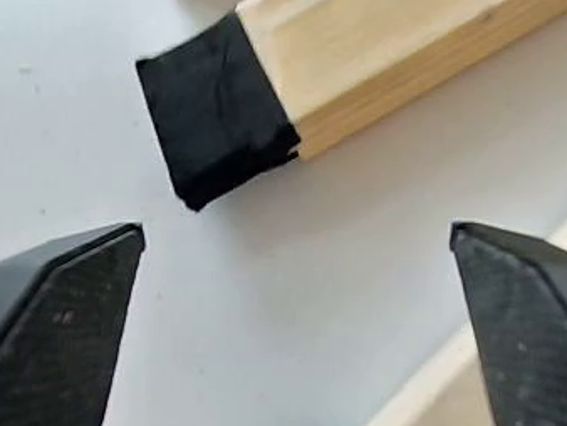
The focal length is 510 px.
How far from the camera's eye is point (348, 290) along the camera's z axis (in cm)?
12.1

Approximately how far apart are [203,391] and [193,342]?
0.037 feet

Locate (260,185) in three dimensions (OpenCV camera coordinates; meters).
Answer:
(-0.006, -0.007, 0.130)

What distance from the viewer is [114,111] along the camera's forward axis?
0.140 m

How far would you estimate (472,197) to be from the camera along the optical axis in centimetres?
12.3

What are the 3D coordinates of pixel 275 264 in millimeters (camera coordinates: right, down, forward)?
(-2, 13, 125)

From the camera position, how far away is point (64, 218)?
134mm

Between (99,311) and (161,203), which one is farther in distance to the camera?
(161,203)

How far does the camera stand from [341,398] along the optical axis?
0.378 feet

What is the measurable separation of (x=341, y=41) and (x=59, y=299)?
0.081 metres

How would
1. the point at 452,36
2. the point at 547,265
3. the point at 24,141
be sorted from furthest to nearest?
the point at 24,141 → the point at 452,36 → the point at 547,265

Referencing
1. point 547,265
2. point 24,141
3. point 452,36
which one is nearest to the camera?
point 547,265

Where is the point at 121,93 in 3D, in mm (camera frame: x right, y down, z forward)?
(-44, -33, 141)

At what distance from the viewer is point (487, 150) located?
125 mm

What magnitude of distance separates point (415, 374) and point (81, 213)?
0.091m

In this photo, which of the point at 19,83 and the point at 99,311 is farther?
the point at 19,83

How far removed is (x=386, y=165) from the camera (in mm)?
128

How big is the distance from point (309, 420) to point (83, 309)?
0.060 meters

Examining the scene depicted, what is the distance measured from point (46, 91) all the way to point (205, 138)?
0.189ft

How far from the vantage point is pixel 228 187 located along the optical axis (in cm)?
12.0

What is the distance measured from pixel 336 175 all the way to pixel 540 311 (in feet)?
0.229

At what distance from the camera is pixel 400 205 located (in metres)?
0.125

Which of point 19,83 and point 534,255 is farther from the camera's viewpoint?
point 19,83
